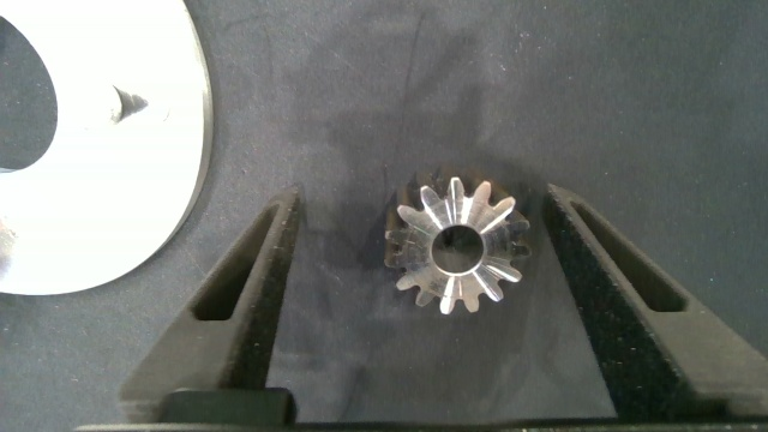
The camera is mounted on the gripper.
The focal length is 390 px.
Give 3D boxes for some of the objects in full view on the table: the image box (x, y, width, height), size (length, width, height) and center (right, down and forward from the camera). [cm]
- silver metal gear: [386, 176, 143, 138], [3.8, 3.8, 2.2], [2.2, 0.7, 12.3] cm

